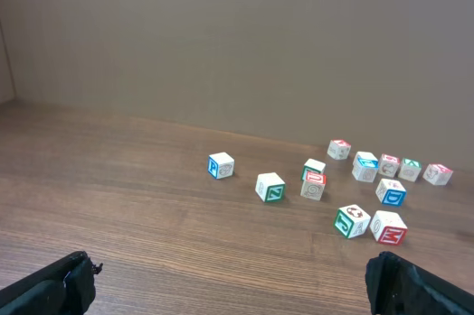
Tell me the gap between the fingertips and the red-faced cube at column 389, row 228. 34.3 cm
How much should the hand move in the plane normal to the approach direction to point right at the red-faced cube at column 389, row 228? 19.6 cm to the right, 16.7 cm down
